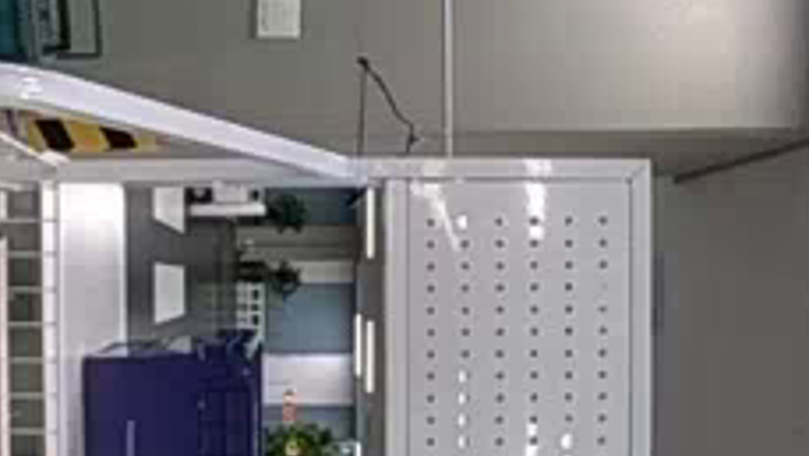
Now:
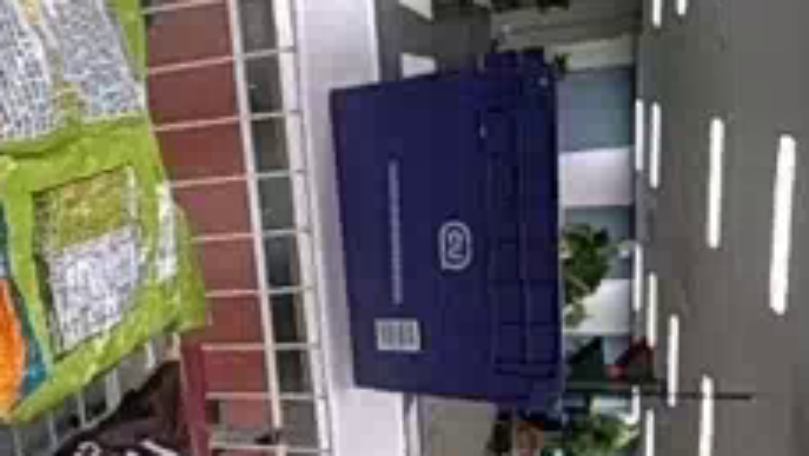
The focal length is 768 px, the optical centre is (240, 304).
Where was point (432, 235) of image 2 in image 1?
out of view
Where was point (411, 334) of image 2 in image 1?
out of view
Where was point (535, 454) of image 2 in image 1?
out of view
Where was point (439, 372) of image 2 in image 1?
out of view
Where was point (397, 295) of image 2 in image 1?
out of view
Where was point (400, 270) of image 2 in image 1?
out of view
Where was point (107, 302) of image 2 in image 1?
out of view
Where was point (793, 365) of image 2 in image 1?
out of view
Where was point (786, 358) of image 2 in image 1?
out of view
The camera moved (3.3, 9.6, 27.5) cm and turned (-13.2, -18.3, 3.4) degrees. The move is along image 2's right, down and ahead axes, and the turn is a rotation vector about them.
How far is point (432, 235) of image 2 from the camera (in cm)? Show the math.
Same point in image 1: out of view, so can't triangulate
Estimated depth ≈ 115.1 cm
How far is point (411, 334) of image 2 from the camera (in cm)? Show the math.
Same point in image 1: out of view, so can't triangulate
Estimated depth ≈ 121.0 cm
